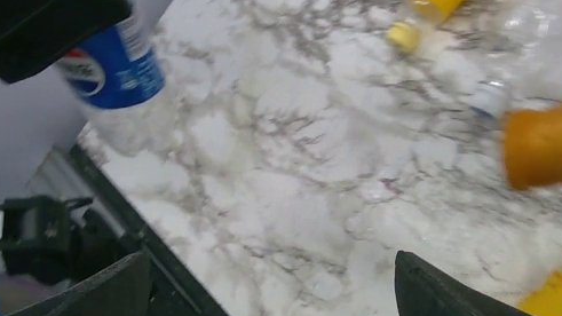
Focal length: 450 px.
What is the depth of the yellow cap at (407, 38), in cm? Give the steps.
Physical size ≈ 3.3 cm
Edges: (390, 29), (418, 44)
Apparent size = √((418 − 390)² + (44 − 29)²) = 32 px
Depth = focal length × physical size ÷ apparent size = 450 × 3.3 ÷ 32 = 46.4 cm
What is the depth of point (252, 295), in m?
0.475
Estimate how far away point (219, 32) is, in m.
0.648
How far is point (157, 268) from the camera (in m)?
0.558
